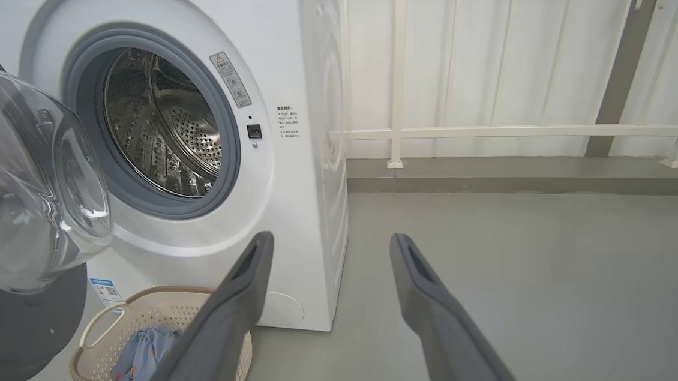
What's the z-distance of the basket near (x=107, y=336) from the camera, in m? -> 0.520 metres
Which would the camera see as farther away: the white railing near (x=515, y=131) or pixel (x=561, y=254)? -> the white railing near (x=515, y=131)
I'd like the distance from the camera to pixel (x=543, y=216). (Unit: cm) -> 105.0 centimetres
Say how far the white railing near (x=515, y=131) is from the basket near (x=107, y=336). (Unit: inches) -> 56.4 inches
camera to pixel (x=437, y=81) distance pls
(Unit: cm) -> 123.1 centimetres
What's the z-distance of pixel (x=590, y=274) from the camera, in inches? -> 30.8 inches
